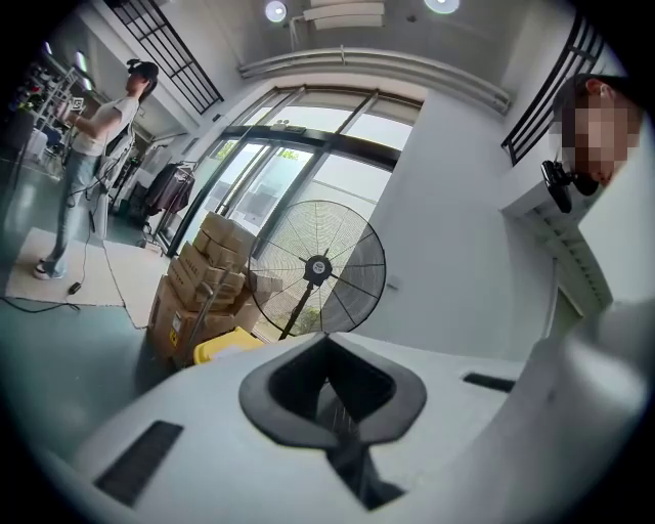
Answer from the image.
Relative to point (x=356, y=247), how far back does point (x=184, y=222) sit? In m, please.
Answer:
1.12 meters
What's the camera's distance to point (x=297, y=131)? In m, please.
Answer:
1.97 meters
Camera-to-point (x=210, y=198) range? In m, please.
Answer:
2.11 meters
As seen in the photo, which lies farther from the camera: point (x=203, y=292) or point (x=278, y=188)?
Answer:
point (x=278, y=188)
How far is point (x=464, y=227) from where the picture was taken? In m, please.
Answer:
1.05 meters
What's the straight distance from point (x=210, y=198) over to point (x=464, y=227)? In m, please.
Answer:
3.37 meters
